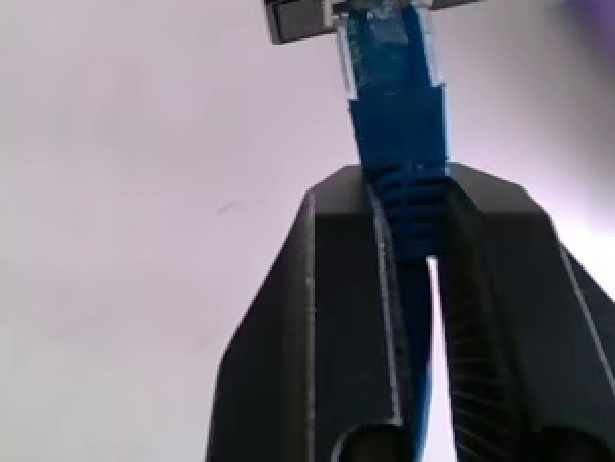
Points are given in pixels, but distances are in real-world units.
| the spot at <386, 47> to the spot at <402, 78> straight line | 0.4 centimeters |
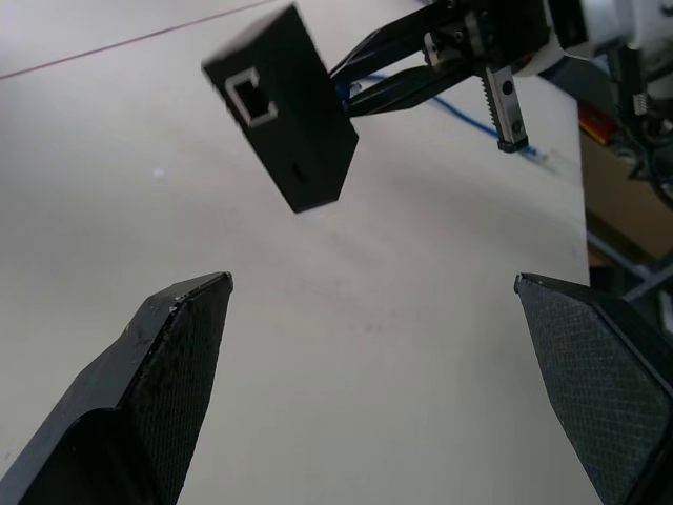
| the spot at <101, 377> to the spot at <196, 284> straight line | 3.0 centimeters |
